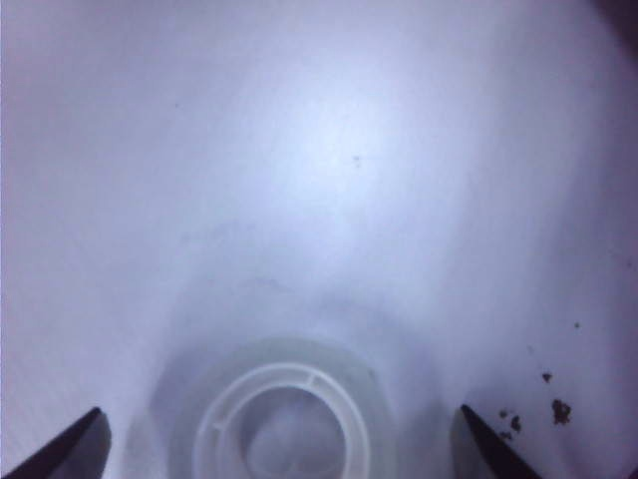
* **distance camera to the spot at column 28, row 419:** 11.7 centimeters
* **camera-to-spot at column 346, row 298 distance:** 11.2 centimeters
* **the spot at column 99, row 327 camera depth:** 11.8 centimeters
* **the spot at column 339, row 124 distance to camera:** 11.8 centimeters
